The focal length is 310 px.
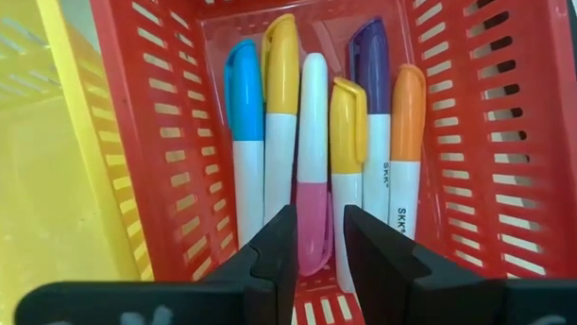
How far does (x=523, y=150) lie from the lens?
0.296 feet

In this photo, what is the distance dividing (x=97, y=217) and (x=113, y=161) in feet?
0.221

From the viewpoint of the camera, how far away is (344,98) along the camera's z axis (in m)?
0.117

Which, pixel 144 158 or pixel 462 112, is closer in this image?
pixel 144 158

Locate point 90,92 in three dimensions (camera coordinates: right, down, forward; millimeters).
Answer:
(-48, -17, 74)

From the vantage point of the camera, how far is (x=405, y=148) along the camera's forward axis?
0.394 feet

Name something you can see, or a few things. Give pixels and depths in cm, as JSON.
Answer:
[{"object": "pink marker", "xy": [313, 161], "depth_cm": 11.9}]

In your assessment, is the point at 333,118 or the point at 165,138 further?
the point at 333,118

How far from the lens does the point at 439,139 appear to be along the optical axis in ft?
0.406

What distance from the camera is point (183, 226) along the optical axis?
0.287 feet

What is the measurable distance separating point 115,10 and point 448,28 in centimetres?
10.6

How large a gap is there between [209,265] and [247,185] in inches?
1.28

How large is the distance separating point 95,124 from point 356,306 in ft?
0.360

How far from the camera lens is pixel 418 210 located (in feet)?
0.431

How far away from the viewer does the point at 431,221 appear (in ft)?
0.433

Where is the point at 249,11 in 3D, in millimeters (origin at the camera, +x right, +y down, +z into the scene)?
(-16, -61, 124)

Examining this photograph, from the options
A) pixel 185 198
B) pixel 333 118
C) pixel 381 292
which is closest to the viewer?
pixel 381 292

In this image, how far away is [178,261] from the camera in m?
0.082
